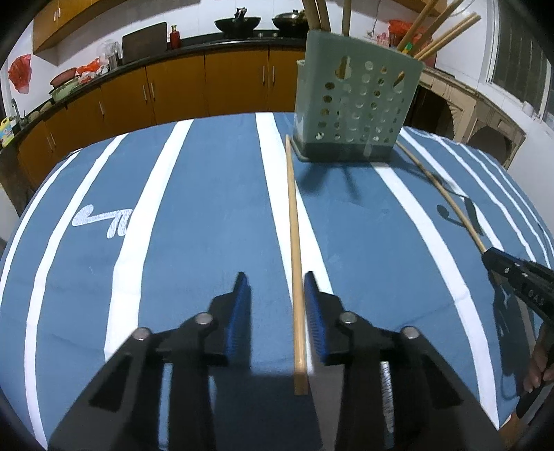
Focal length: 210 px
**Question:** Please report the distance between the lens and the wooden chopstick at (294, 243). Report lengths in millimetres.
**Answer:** Somewhere near 155 mm.

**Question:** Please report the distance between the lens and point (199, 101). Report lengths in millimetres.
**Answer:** Somewhere near 1114 mm.

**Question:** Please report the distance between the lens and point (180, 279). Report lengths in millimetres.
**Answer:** Somewhere near 132 mm.

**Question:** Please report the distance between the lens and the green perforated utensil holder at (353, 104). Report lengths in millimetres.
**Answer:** Somewhere near 179 mm.

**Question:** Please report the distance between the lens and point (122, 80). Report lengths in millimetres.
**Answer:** Somewhere near 829 mm.

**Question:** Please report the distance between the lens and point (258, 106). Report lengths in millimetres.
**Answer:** Somewhere near 1215 mm.

